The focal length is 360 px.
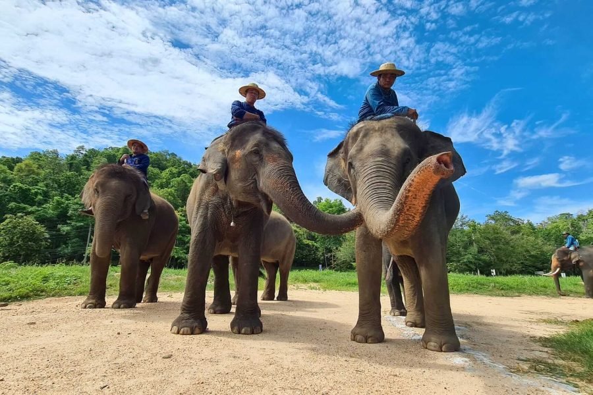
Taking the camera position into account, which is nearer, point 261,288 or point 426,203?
point 426,203

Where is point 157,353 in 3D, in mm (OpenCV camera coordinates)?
(-1475, 1657, 3824)

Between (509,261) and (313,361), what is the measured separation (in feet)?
195

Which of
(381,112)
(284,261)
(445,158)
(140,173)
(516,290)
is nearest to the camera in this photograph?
(445,158)

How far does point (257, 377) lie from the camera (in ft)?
10.3

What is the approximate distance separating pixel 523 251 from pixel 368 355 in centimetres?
6013

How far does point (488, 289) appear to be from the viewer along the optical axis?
63.0 feet

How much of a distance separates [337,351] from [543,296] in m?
17.9

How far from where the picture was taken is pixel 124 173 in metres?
7.94

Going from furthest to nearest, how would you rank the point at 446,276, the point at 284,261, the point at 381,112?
the point at 284,261 > the point at 381,112 > the point at 446,276

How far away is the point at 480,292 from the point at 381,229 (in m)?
17.3

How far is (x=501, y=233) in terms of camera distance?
5488 centimetres

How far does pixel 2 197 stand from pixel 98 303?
66425 mm

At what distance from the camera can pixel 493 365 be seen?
377cm

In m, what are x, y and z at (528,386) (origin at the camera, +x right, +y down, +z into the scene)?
(1.98, 1.61, 3.06)

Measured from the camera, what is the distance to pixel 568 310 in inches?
454

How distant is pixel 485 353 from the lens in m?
4.32

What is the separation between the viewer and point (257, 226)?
603cm

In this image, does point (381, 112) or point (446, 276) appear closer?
point (446, 276)

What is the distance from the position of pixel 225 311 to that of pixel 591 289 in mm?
18679

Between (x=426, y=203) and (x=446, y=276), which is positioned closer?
(x=426, y=203)

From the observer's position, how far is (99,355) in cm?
369

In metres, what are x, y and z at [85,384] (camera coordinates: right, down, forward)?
(-1.69, 1.50, 2.88)
